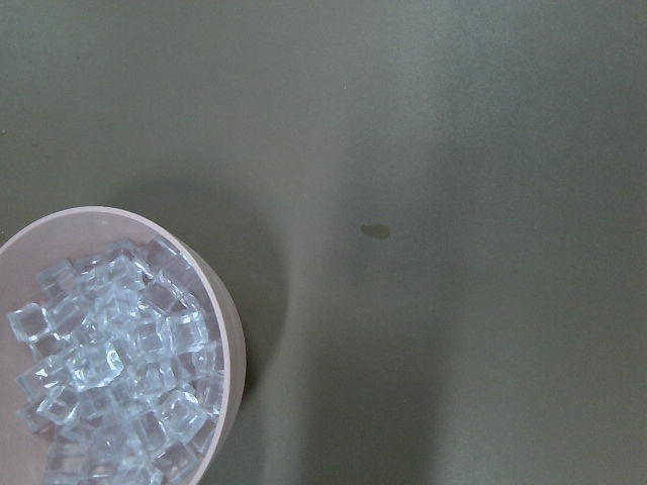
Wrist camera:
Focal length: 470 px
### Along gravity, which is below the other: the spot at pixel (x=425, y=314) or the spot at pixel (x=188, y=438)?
The spot at pixel (x=425, y=314)

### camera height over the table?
Approximately 33.9 centimeters

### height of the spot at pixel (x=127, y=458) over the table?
Approximately 5.8 centimeters

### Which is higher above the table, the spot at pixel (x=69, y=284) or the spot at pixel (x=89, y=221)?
The spot at pixel (x=89, y=221)

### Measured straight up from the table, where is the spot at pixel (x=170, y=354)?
Approximately 5.7 centimeters

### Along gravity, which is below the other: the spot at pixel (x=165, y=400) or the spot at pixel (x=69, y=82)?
The spot at pixel (x=69, y=82)

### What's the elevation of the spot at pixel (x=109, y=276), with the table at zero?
Approximately 5.9 centimeters

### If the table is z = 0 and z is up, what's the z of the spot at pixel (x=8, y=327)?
Approximately 6.4 centimeters

